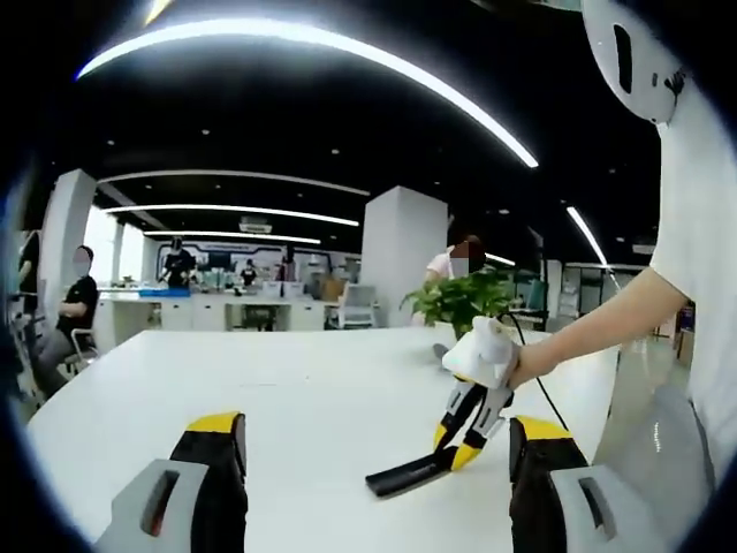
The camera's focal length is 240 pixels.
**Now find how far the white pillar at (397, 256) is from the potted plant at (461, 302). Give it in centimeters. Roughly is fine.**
Approximately 253 cm.

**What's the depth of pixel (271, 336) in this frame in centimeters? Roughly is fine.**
Pixel (271, 336) sits about 96 cm away.

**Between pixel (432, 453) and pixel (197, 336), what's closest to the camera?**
Pixel (432, 453) is closest.

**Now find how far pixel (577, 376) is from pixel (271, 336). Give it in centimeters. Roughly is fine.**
Around 118 cm.

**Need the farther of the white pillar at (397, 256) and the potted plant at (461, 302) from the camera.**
It's the white pillar.

